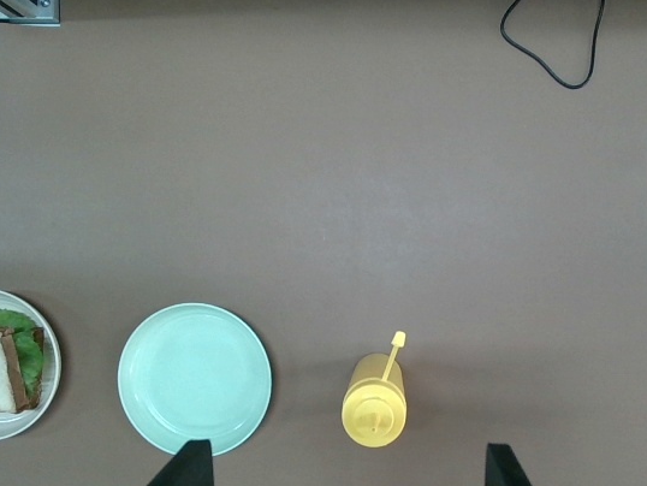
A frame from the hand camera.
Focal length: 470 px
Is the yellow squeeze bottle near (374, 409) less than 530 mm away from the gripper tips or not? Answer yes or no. Yes.
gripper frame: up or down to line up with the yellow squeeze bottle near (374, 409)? Down.
